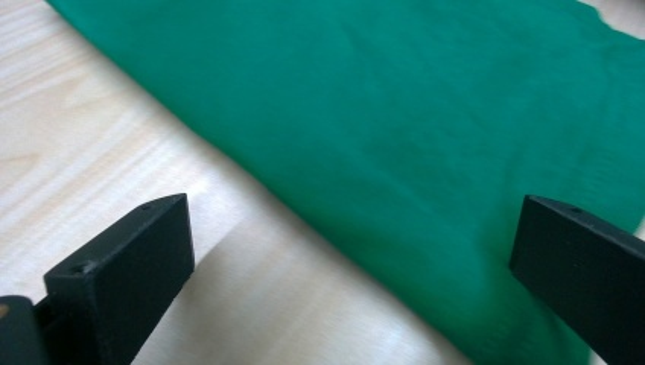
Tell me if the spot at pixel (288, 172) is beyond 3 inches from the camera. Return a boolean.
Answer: true
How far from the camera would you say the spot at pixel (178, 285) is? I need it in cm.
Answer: about 7.6 centimeters
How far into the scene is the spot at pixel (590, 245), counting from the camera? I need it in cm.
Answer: about 6.6 centimeters
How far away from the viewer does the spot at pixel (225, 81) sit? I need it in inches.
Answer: about 5.2 inches
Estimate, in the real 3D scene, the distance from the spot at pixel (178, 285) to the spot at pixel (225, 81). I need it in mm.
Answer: about 87 millimeters
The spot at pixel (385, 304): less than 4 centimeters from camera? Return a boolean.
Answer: false
